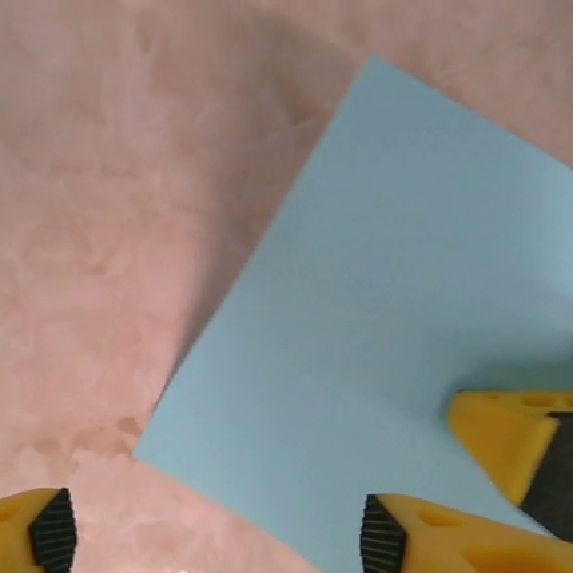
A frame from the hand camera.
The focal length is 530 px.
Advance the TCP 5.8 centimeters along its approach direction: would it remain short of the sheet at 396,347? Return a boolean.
True
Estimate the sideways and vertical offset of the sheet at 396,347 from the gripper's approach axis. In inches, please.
Right: 2.8 inches and down: 1.1 inches.
